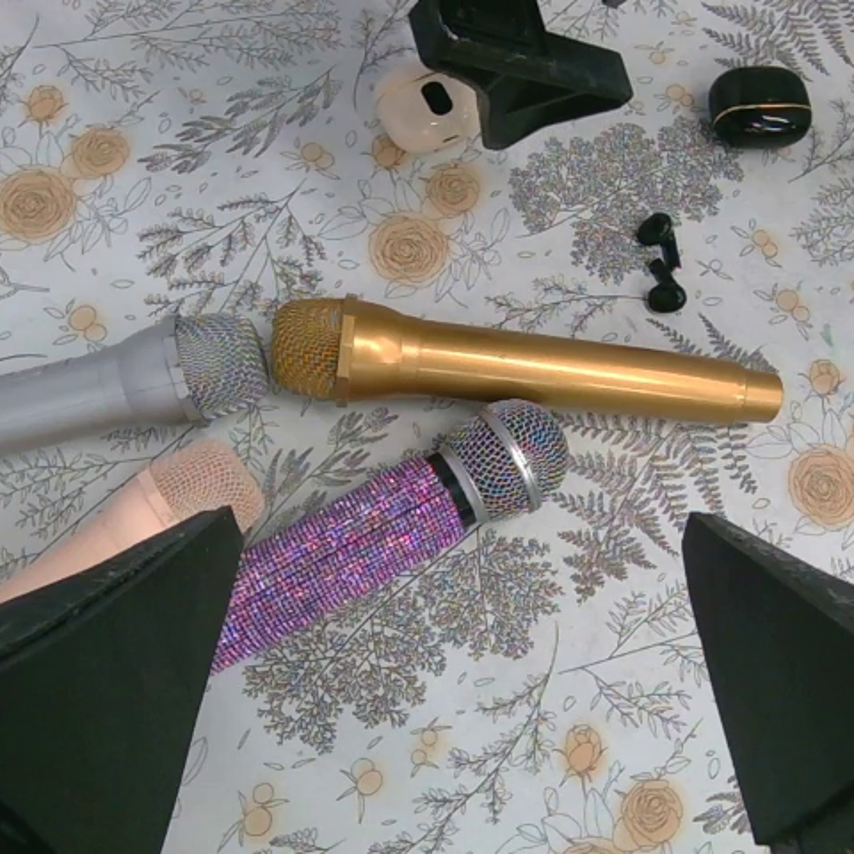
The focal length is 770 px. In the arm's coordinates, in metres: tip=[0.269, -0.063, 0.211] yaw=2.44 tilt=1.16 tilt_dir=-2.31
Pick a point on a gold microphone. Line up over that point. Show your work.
Gold microphone: at (356, 351)
Spot straight below the gripper: (421, 603)
Gap right in the picture ≈ -0.031 m
Gap up in the picture ≈ 0.100 m
Picture right, in the arm's axes = (cos(yaw), sin(yaw)) = (cos(2.44), sin(2.44)) = (-0.764, 0.645)
Picture up, in the arm's axes = (-sin(yaw), cos(yaw)) = (-0.645, -0.764)
Move = gap right · picture right + gap up · picture up = -0.031 · (-0.764, 0.645) + 0.100 · (-0.645, -0.764) = (-0.041, -0.096) m
Target = tip + move = (0.269, -0.063) + (-0.041, -0.096) = (0.228, -0.159) m
Distance to move = √((-0.041)² + (-0.096)²) = 0.104 m
Lined up before moving (within 0.02 m)? 0.104 ≥ 0.02, so no
